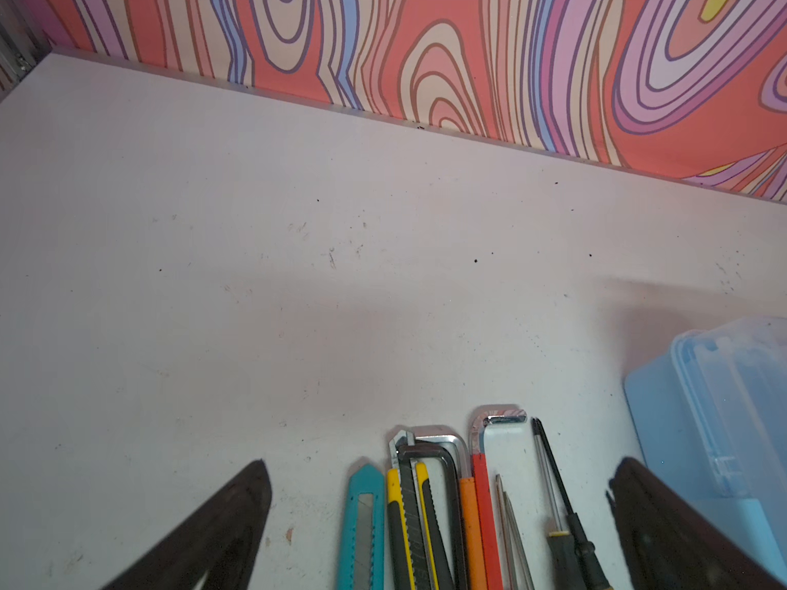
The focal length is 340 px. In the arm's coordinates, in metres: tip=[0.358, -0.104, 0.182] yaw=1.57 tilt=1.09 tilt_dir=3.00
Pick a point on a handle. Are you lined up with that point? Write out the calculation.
Handle: pixel (399, 529)
Going straight down, the gripper lands at: (369, 519)
Offset right in the image ≈ 0.019 m
Offset up in the image ≈ -0.006 m
Image right, in the arm's axes = (cos(yaw), sin(yaw)) = (cos(1.57), sin(1.57)) = (0.001, 1.000)
Image up, in the arm's axes = (-sin(yaw), cos(yaw)) = (-1.000, 0.001)
Move = offset right × image right + offset up × image up = 0.019 × (0.001, 1.000) + (-0.006) × (-1.000, 0.001) = (0.006, 0.019) m
New position = tip + move = (0.358, -0.104) + (0.006, 0.019) = (0.364, -0.085) m
Length of the move = √(0.006² + 0.019²) = 0.01992 m
Lined up (within 0.02 m)? 0.01992 < 0.02, so yes
